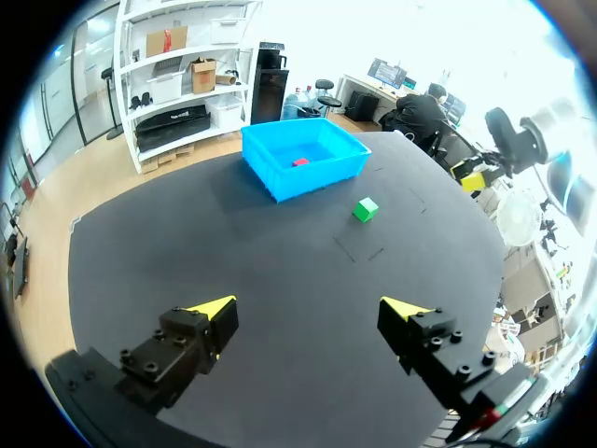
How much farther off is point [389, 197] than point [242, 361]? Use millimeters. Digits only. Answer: 237
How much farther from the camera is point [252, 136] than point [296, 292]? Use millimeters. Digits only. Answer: 73
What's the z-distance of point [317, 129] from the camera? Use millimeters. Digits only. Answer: 453
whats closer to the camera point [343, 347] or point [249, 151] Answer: point [343, 347]
